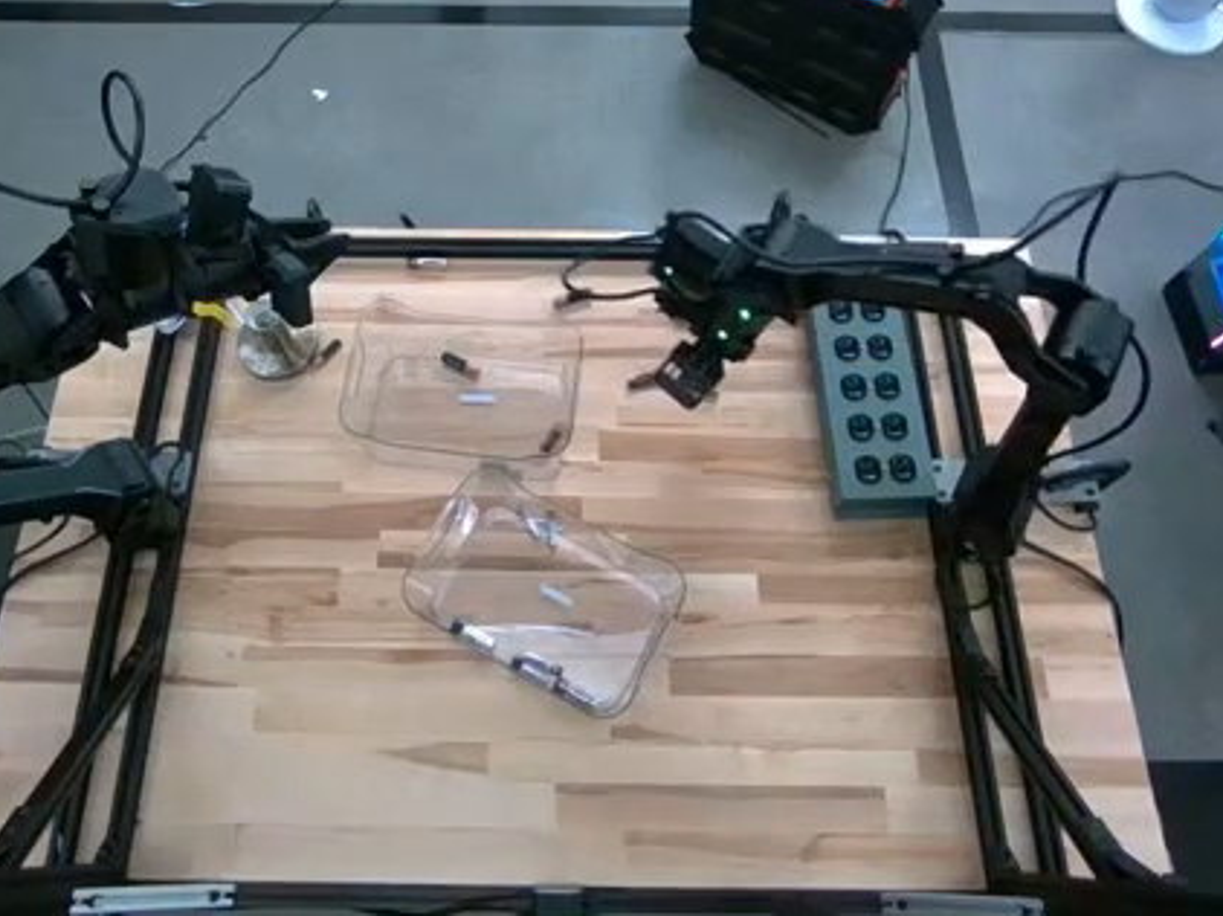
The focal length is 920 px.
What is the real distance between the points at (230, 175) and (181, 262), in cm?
8.1
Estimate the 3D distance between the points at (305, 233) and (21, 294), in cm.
24.3
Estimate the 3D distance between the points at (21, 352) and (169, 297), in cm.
11.4
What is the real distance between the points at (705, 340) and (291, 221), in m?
0.431
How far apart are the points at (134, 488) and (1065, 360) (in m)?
0.828
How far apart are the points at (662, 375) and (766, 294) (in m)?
0.172
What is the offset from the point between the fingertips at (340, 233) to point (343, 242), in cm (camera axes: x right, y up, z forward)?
0.7, -1.1, -2.0
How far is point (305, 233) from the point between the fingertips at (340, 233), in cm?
3.1
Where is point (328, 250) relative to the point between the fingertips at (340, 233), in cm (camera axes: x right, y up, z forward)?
-0.3, -2.1, -3.1
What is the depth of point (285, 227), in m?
0.830
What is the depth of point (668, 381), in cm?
94.6
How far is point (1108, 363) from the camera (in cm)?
68.1
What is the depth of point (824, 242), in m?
0.788
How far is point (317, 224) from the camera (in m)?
0.845
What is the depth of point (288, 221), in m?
0.832
